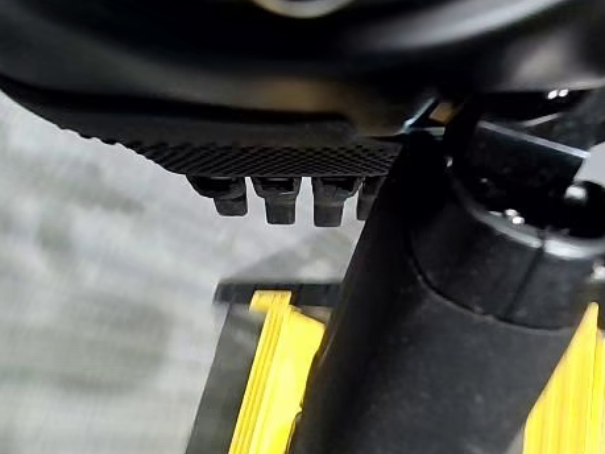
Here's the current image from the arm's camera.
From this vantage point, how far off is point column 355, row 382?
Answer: Depth: 2.8 inches.
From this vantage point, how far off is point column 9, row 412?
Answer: Depth: 20.6 inches.
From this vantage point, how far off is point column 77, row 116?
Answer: Depth: 2.5 inches.
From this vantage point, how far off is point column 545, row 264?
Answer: Depth: 2.1 inches.
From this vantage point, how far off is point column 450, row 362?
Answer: Depth: 2.5 inches.
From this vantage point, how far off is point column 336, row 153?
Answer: Depth: 3.4 inches.
